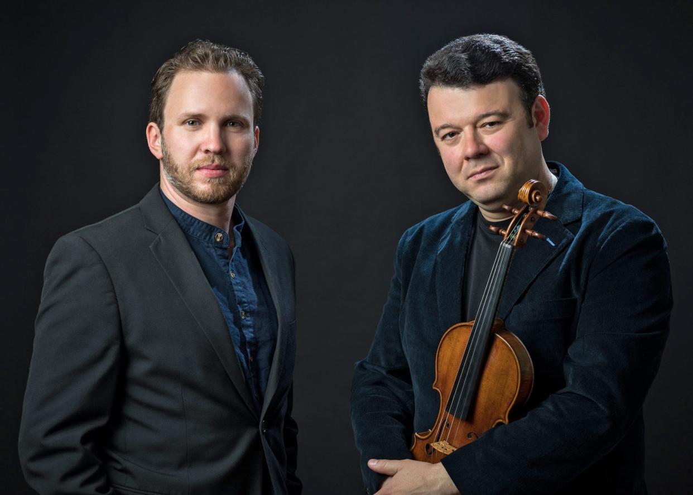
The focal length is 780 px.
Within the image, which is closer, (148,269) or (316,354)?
(148,269)

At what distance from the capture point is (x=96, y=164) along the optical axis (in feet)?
13.2

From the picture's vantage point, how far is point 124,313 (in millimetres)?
2193

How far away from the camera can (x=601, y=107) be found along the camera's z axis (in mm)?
4090

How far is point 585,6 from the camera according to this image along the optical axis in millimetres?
4062

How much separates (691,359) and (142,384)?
10.3 ft

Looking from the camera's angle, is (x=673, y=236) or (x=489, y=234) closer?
(x=489, y=234)

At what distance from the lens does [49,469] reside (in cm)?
213

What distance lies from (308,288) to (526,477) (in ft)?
7.87

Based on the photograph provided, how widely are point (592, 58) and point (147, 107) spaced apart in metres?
2.33

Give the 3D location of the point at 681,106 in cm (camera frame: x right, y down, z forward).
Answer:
(173, -73, 403)

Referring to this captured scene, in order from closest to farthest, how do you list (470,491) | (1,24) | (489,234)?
(470,491) → (489,234) → (1,24)

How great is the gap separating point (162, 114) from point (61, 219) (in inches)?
70.1

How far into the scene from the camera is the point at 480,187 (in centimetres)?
225

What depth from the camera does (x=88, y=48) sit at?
4.00 m

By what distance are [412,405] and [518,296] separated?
56 centimetres

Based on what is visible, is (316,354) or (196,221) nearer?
(196,221)

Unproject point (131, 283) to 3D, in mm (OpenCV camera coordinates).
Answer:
(-614, 104, 2229)

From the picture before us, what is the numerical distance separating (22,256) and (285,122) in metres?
1.54

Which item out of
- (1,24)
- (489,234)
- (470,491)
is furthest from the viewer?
(1,24)

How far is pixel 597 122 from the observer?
409 centimetres

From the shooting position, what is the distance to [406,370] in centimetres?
257

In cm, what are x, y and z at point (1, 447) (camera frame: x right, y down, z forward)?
(-176, 102, 398)
